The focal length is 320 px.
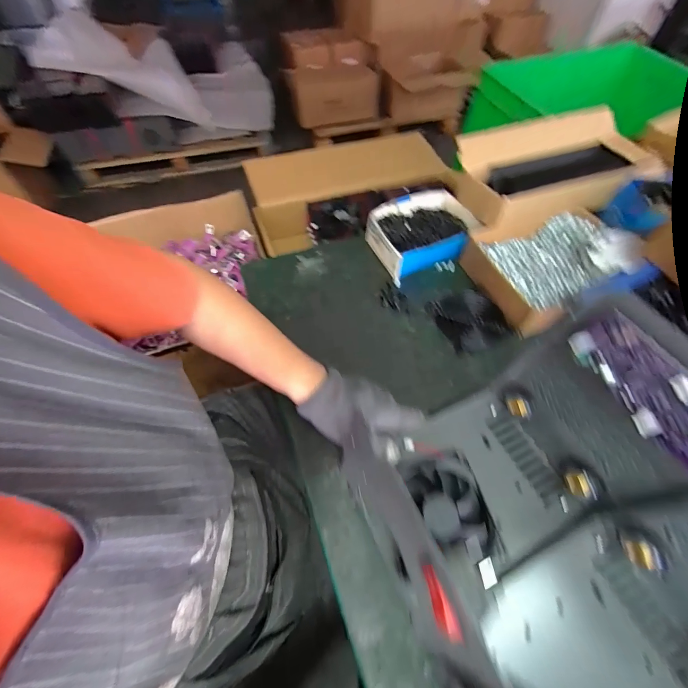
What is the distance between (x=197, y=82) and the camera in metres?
1.86

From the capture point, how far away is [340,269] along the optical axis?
518 mm

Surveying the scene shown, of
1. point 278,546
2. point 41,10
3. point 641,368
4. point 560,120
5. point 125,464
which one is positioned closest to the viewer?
point 125,464

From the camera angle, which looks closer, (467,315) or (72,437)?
(72,437)

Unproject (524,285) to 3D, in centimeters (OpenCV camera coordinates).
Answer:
(25.4, -8.3, 45.3)

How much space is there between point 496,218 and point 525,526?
403 mm

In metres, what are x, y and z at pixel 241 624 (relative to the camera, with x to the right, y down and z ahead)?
(-0.110, 0.299, 0.343)

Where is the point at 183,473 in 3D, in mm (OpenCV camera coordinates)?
(-121, 97, 242)

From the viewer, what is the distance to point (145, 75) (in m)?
1.66

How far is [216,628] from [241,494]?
4.92 inches

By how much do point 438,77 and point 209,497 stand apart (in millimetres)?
2581

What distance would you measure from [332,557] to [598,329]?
0.31 m

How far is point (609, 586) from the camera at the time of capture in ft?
0.96

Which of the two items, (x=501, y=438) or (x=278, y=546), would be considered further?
(x=278, y=546)

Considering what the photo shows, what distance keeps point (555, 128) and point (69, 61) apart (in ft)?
7.47

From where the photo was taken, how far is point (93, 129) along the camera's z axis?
5.407 ft

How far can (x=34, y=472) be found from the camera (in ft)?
0.53

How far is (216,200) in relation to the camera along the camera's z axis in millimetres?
774

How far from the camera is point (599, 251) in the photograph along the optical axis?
1.541ft

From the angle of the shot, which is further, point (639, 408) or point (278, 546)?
point (278, 546)

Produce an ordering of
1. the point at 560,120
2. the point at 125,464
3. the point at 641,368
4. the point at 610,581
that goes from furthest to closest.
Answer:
1. the point at 560,120
2. the point at 610,581
3. the point at 641,368
4. the point at 125,464

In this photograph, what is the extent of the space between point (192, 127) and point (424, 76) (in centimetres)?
146.0

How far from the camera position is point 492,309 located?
0.46 metres
